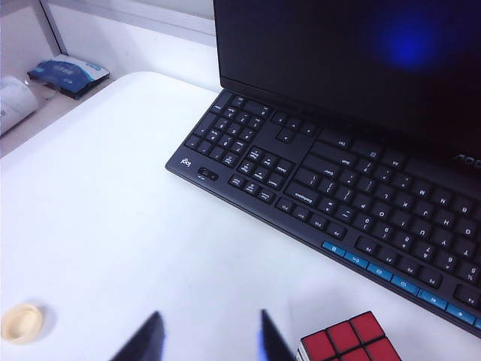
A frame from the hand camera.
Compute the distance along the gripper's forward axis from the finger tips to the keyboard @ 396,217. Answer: 210 mm.
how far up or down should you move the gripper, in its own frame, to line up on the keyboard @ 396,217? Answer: 127 mm down.
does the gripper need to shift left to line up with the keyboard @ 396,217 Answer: No.
